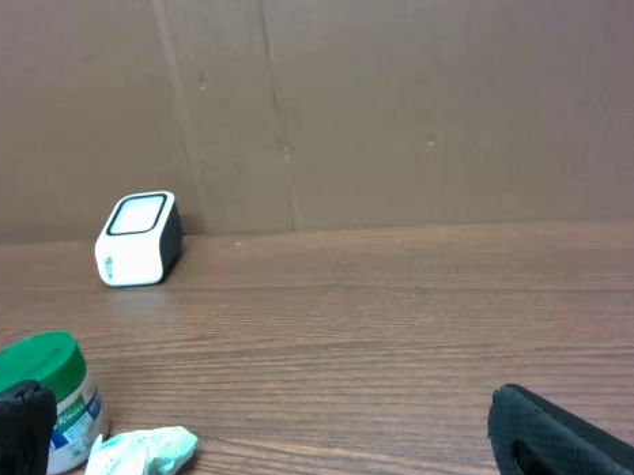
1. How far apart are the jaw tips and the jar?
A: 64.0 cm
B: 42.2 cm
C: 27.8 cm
C: 27.8 cm
